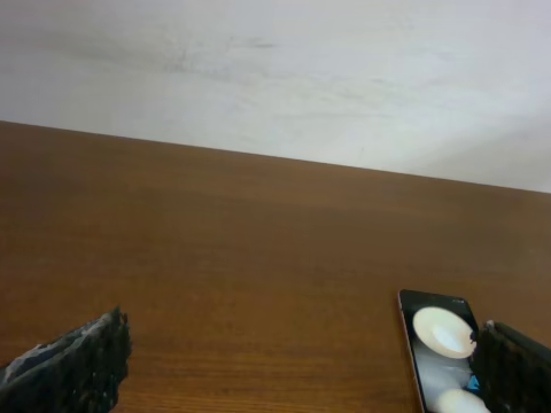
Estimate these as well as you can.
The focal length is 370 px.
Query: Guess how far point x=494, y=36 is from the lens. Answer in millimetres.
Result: It's 517mm away.
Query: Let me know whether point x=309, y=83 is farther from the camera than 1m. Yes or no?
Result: No
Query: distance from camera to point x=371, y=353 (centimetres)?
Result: I'd estimate 29.9cm.
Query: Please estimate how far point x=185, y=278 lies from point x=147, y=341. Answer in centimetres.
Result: 7.4cm
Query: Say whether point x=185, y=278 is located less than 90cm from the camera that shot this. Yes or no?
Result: Yes
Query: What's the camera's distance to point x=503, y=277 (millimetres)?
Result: Roughly 406mm.
